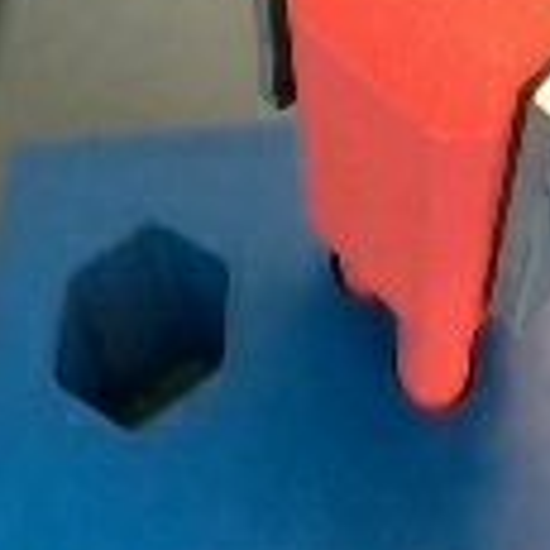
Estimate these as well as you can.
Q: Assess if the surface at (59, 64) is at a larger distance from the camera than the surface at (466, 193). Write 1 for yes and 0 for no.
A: 1
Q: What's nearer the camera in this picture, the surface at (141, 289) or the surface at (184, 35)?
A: the surface at (141, 289)
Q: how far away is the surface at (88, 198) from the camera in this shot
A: around 7.9 inches
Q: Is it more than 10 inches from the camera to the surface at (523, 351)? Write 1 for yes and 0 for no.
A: 0
